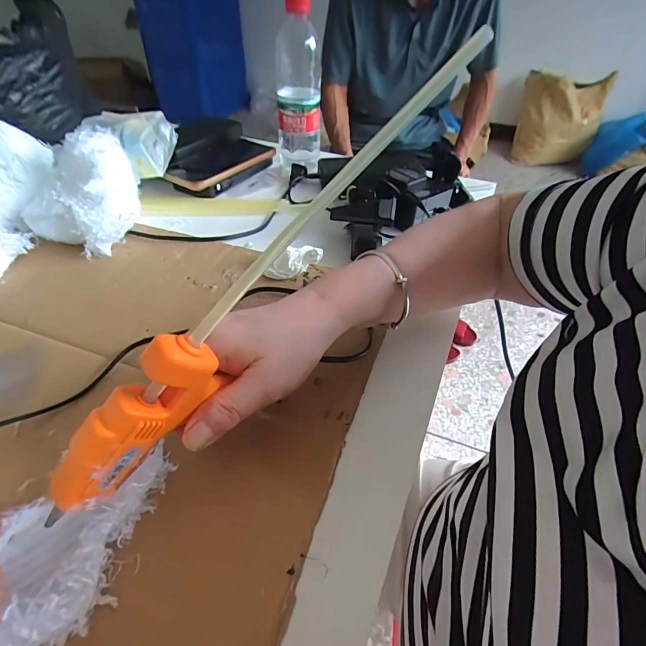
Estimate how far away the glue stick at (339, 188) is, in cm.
18.6
